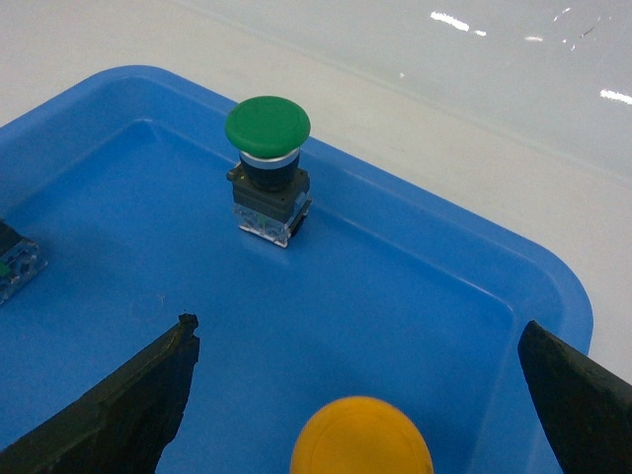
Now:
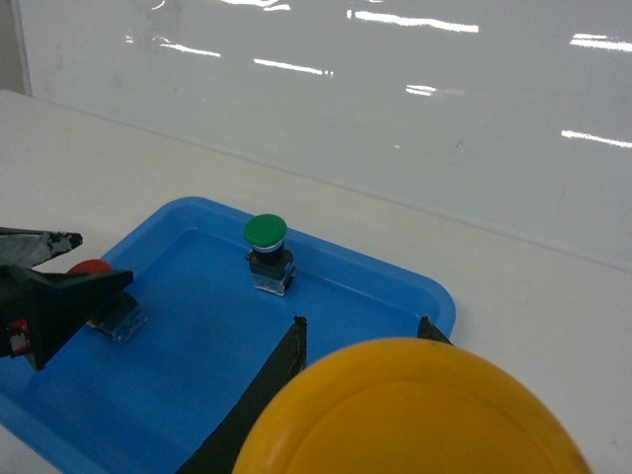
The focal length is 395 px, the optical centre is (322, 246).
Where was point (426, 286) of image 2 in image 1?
[537, 261]
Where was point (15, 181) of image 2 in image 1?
out of view
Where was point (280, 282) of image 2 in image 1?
[285, 225]
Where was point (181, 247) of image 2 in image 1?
[122, 148]
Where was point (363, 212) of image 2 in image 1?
[415, 127]
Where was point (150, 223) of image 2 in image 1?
[67, 100]
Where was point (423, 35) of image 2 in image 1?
out of view
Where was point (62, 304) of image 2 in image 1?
moved
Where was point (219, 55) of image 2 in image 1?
out of view
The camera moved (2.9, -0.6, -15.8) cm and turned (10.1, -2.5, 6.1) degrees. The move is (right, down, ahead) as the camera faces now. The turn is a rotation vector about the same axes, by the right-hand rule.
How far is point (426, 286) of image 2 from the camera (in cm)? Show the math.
Same point in image 1: (537, 261)
Lens distortion: small
With the camera's turn undone = (537, 261) rotated by (-10.1, 2.5, -6.1) degrees = (568, 308)
Parallax in x = 568 − 426 = 142 px
Pixels from centre = 568 − 322 = 246 px
Depth = (focal length × move right − pixels from centre × move ahead) / parallax = (395 × 2.9 − 246 × (-15.8)) / 142 = (1145.5 − (-3886.8)) / 142 = 5032.3 / 142 = 35.4 cm
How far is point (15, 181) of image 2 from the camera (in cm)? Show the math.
Same point in image 1: out of view, so can't triangulate
Depth ≈ 54.3 cm
